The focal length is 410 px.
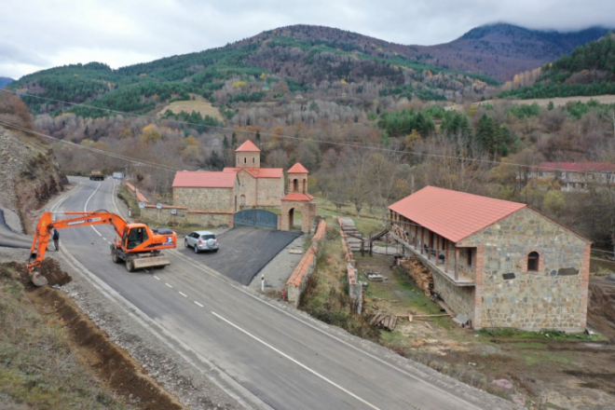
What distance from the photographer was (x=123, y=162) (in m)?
65.6

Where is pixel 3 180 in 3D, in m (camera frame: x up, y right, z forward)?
(2.15, -26.44, 35.53)

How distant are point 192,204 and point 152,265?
18773 millimetres

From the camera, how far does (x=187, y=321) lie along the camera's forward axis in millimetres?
15445

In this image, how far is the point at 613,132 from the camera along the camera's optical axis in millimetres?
63062

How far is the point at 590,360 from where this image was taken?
16438 millimetres

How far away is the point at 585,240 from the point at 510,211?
3699 millimetres

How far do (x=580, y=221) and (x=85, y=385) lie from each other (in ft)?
142

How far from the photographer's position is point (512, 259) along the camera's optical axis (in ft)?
61.1

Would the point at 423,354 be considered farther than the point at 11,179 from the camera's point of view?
No

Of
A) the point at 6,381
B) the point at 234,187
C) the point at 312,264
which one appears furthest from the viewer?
the point at 234,187

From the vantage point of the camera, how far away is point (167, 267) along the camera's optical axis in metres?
22.5

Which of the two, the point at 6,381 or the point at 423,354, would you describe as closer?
the point at 6,381

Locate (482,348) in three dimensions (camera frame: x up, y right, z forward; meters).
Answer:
(-5.94, 7.25, 16.97)

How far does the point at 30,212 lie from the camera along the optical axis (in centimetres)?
3522

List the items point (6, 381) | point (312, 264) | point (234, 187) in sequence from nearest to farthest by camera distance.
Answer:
point (6, 381)
point (312, 264)
point (234, 187)

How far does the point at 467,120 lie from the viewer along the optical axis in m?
75.8

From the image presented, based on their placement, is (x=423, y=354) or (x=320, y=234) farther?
(x=320, y=234)

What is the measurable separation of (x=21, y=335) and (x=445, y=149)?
53475 millimetres

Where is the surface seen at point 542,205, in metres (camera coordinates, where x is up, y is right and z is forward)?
(-0.05, 25.56, 44.41)

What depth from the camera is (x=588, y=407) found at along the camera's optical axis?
1289 cm

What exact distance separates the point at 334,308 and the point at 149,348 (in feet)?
26.9

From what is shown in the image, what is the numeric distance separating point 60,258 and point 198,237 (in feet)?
25.4
